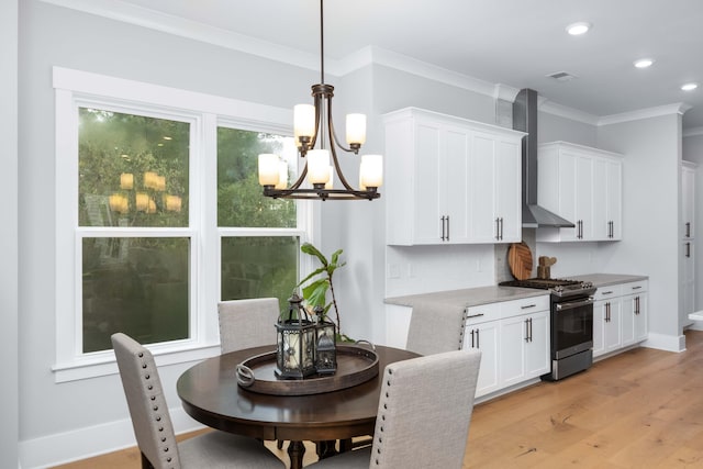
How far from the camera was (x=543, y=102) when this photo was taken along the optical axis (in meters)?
5.47

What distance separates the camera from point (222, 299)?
3711mm

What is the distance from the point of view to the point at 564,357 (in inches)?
184

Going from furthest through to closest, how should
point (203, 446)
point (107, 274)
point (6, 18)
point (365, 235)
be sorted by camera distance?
point (365, 235) → point (107, 274) → point (6, 18) → point (203, 446)

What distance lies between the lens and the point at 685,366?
17.2 feet

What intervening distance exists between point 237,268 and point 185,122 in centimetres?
109

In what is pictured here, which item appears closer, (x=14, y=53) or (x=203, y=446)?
(x=203, y=446)

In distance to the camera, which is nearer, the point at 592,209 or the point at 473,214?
the point at 473,214

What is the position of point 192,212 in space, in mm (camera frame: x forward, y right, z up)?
(3596, -1103, 153)

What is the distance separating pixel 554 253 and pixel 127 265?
4421 millimetres

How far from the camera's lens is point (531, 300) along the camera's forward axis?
441 cm

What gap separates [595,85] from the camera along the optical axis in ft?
16.2

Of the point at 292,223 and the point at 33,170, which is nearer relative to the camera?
the point at 33,170

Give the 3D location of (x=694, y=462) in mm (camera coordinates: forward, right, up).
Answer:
(3059, 2028, -1350)

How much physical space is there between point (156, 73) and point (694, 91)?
509 cm

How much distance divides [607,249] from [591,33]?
11.5 feet

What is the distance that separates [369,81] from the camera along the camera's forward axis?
401 centimetres

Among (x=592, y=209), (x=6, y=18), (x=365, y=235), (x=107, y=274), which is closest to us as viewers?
(x=6, y=18)

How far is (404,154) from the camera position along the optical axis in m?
3.92

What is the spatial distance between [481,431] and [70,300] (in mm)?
2755

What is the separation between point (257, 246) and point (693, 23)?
3.42 metres

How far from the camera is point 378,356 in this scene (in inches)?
98.5

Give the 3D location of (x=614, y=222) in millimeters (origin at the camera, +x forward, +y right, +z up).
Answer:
(6078, 3089, 142)
